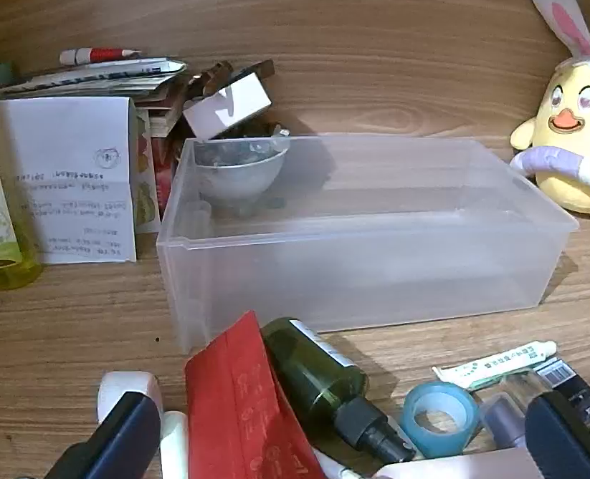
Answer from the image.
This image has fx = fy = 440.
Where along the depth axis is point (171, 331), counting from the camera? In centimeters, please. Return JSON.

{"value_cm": 27.1}

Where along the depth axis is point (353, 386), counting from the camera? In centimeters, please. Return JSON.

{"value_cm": 19.3}

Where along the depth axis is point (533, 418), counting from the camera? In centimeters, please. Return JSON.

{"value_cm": 9.4}

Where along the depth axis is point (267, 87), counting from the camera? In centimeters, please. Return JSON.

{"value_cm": 43.8}

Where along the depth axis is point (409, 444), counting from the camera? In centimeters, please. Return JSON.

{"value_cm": 17.4}

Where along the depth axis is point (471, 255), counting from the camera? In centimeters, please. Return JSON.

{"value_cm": 24.9}

